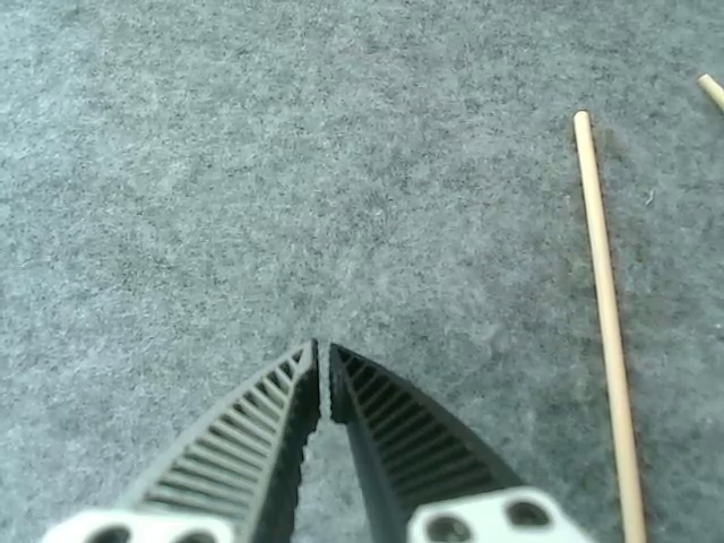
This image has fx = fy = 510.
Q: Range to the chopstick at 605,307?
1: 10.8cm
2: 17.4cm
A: 2
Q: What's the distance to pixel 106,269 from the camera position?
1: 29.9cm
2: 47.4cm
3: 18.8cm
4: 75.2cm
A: 3
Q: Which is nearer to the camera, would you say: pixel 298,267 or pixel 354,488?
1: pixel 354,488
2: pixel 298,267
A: 1
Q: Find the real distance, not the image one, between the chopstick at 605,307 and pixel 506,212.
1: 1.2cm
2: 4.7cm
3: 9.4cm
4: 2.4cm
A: 2
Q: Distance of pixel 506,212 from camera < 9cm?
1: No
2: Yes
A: 1
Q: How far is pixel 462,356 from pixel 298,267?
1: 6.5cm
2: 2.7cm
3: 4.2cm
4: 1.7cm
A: 1
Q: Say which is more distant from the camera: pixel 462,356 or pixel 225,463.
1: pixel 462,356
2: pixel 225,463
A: 1
